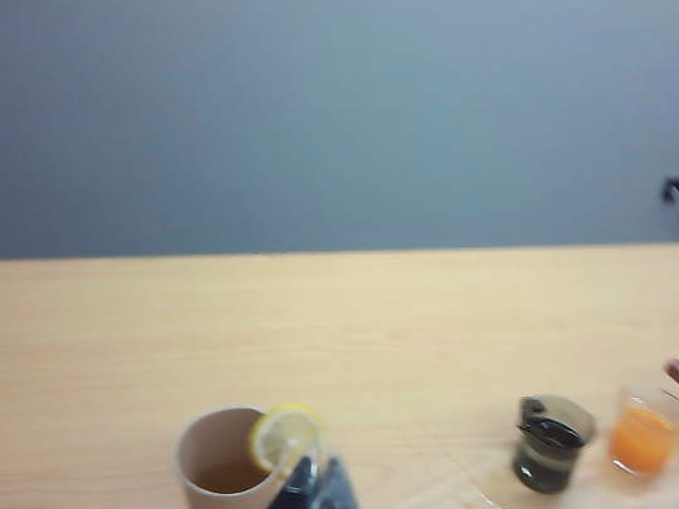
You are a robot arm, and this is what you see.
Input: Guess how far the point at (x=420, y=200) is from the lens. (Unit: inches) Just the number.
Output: 79.2
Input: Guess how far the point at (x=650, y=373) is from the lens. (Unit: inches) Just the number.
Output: 24.0
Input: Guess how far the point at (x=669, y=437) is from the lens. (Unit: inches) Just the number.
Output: 18.7
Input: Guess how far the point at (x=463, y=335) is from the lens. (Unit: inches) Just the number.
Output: 25.9
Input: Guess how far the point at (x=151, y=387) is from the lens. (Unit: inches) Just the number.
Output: 22.4
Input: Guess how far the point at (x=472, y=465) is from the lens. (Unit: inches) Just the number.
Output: 19.6
